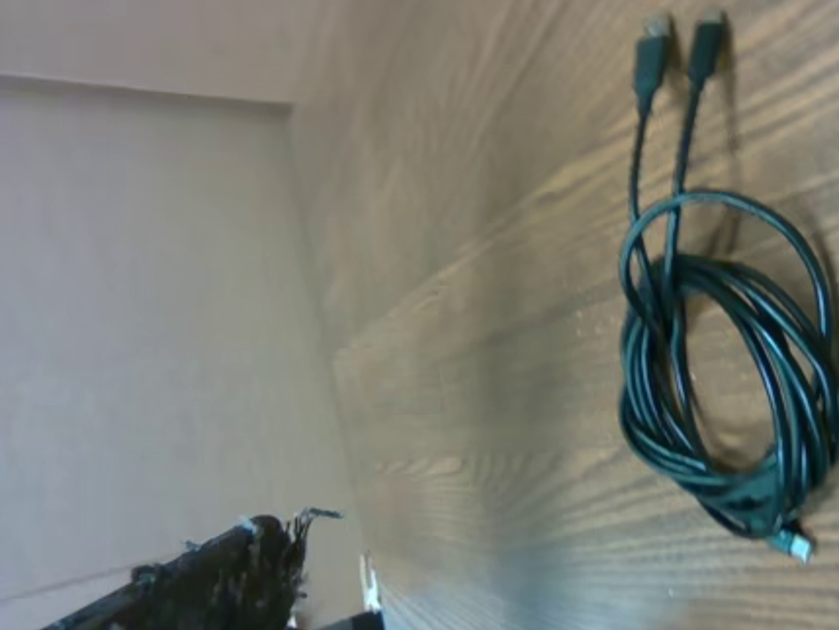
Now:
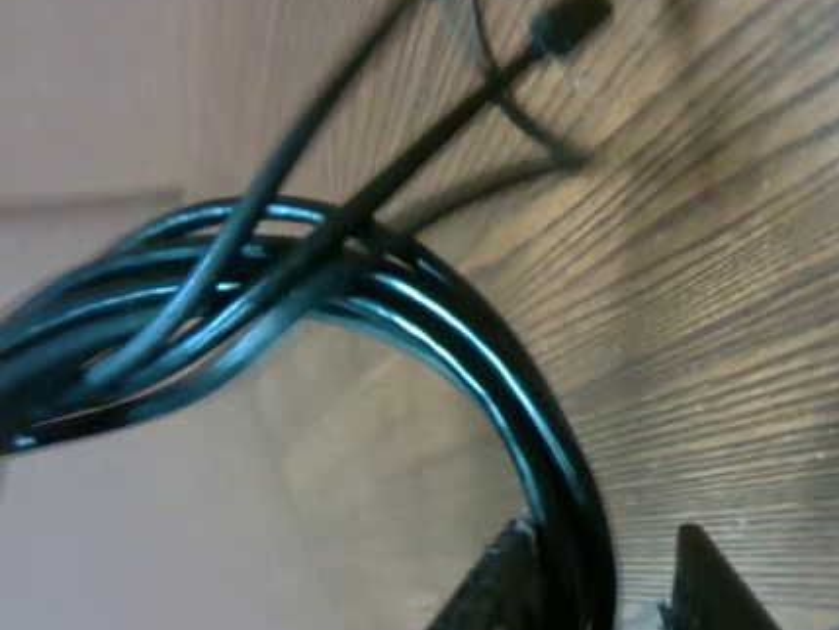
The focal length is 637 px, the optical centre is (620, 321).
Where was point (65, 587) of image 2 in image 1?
[146, 419]
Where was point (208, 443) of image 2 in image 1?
[274, 327]
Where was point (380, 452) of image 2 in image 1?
[434, 341]
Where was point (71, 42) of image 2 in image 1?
out of view
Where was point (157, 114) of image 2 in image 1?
[292, 40]
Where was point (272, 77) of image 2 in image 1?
[408, 29]
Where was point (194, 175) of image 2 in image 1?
[310, 96]
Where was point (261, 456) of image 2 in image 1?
[315, 348]
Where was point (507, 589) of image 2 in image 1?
on the gripper
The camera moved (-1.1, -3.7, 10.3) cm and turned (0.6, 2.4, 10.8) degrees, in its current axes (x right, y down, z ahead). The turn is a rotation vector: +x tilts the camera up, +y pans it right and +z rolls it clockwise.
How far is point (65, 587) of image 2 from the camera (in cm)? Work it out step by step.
In image 1: (146, 419)
Lens distortion: small
Without the rotation = (146, 419) rotated by (-0.6, -2.4, -10.8) degrees = (131, 522)
Shift in x = 131 - 65 = 66 px
Pixels from centre = 131 - 620 = -489 px
Depth = (focal length * move right - pixels from centre * move ahead) / shift = (637 * (-1.1) - (-489) * 10.3) / 66 = (-700.7 - (-5036.7)) / 66 = 4336 / 66 = 65.7 cm
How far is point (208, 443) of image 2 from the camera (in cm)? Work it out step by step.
In image 1: (274, 327)
Lens distortion: small
Without the rotation = (274, 327) rotated by (-0.6, -2.4, -10.8) degrees = (247, 403)
Shift in y = 403 - 443 = -40 px
Pixels from centre = 403 - 321 = 82 px
Depth = (focal length * move down - pixels from centre * move ahead) / shift = (637 * (-3.7) - 82 * 10.3) / (-40) = (-2356.9 - 844.6) / (-40) = -3201.5 / (-40) = 80.0 cm
